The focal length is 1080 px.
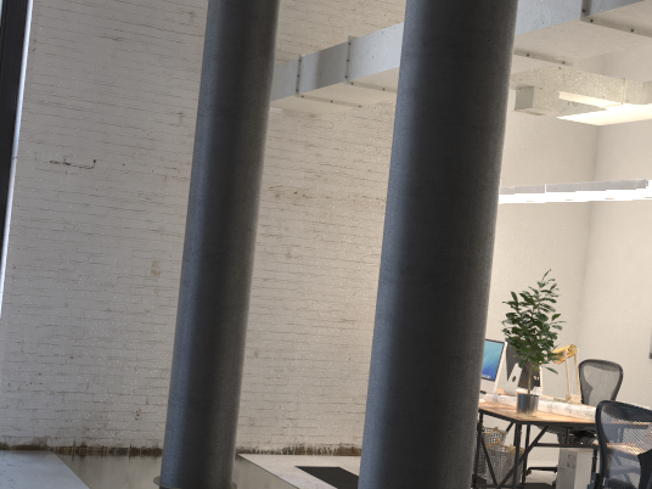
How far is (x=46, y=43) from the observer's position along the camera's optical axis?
8523 millimetres

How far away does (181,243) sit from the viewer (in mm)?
9014

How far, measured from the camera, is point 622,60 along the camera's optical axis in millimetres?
10611

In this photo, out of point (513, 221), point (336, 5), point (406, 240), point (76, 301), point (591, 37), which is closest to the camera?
point (406, 240)

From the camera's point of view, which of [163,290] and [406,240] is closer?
[406,240]

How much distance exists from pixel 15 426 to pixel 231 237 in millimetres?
2440

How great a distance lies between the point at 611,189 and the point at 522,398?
5.56 ft

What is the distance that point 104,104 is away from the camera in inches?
343

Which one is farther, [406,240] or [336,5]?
[336,5]

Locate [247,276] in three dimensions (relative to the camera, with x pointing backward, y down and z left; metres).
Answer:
(-7.80, 0.23, 0.57)

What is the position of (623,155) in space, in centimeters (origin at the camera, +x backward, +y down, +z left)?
(-1045, -86, -287)

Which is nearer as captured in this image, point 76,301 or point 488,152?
point 488,152

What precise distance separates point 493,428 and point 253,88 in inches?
153

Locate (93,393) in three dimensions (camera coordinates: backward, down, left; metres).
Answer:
(-8.72, 1.21, 1.89)

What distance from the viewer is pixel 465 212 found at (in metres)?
4.89

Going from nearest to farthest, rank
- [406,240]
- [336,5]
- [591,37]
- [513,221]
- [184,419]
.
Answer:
[406,240] < [591,37] < [184,419] < [336,5] < [513,221]

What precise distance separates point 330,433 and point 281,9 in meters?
3.76

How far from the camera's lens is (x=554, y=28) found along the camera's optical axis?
18.4 feet

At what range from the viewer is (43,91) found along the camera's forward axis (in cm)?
851

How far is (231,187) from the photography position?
7687 mm

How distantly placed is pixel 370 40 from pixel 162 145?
232 cm

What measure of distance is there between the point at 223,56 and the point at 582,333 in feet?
16.3

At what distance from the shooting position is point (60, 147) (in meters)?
8.58
